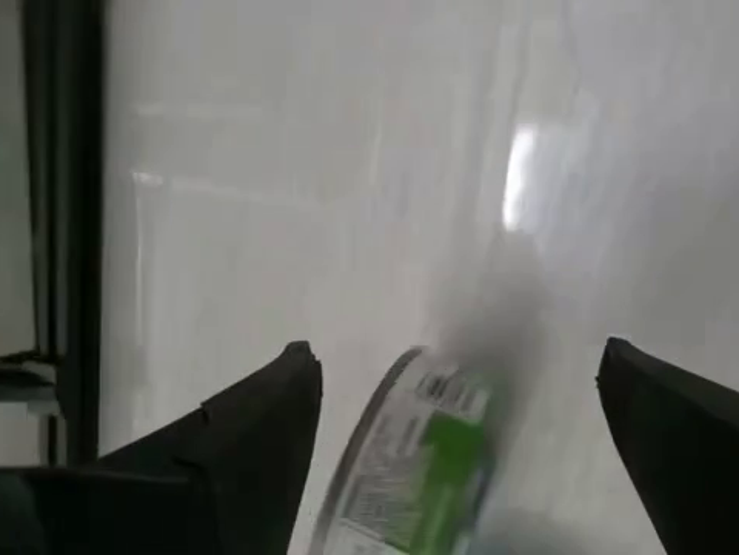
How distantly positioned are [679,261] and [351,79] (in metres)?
0.140

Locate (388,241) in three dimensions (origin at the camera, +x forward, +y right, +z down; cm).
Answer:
(20.1, 0.8, -1.5)

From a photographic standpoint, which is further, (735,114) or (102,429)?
(102,429)

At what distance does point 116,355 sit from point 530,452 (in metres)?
0.211

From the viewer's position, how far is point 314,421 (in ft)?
0.325

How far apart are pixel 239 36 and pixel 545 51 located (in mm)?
132

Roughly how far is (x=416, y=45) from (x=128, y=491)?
0.182 meters

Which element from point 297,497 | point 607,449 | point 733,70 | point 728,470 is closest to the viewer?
point 728,470

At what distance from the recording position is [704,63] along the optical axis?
0.486 feet

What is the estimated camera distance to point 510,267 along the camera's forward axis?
0.595ft

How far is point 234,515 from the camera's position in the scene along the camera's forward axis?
0.068m

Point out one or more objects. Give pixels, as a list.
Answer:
- green label [417,464]

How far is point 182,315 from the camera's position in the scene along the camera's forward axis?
252 mm

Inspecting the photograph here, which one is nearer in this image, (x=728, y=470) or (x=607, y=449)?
(x=728, y=470)

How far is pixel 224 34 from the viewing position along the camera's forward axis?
22.6 cm

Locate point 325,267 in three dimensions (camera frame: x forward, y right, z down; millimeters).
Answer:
(215, -18, -4)

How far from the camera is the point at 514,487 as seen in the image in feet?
0.619

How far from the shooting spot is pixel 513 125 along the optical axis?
17.6cm
